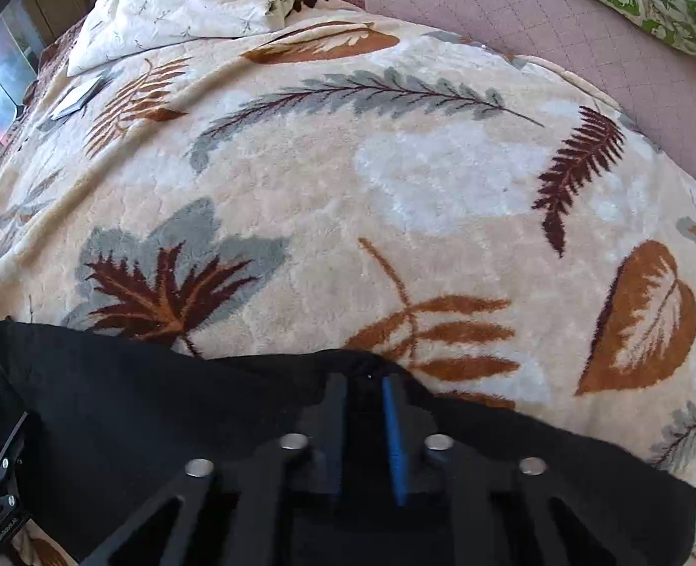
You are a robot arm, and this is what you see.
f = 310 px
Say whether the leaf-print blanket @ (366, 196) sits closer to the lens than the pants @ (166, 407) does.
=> No
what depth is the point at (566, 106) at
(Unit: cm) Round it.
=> 20 centimeters
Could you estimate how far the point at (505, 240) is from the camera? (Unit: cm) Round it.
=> 15 centimeters
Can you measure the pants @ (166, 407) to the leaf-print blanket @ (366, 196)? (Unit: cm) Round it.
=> 15 centimeters
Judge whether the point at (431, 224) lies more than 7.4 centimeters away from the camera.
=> Yes
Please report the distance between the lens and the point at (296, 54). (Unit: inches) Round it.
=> 9 inches
